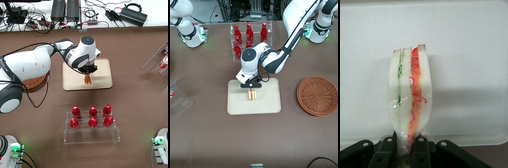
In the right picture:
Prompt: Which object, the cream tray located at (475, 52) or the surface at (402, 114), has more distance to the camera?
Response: the cream tray located at (475, 52)

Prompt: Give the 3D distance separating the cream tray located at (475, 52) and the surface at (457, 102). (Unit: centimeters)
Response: 9.4 cm

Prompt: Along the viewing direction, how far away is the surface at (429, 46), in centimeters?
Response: 24.0 cm

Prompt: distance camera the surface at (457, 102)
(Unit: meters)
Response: 0.254 m

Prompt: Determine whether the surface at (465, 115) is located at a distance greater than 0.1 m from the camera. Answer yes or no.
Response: yes

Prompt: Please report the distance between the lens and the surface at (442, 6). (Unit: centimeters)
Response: 23.2 cm

